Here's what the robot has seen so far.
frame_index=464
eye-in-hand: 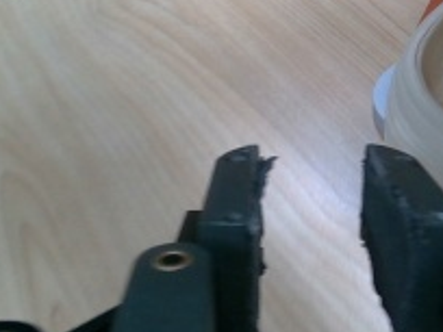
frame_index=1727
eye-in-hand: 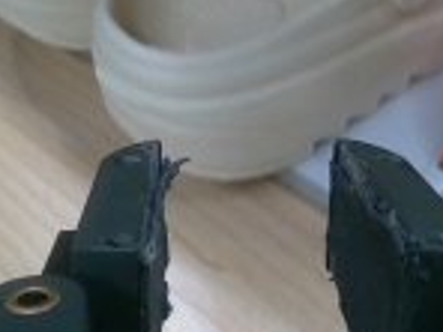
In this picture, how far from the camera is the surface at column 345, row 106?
around 22.3cm

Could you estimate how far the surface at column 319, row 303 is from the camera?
around 21.2cm

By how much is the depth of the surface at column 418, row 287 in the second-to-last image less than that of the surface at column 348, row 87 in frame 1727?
14.2cm

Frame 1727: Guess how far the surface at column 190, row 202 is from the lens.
around 24.0cm

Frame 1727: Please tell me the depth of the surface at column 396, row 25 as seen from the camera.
around 21.5cm

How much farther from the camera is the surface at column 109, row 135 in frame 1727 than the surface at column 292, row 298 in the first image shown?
8.2cm

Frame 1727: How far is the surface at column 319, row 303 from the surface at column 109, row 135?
around 10.9cm

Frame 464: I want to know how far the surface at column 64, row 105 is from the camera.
around 28.2cm

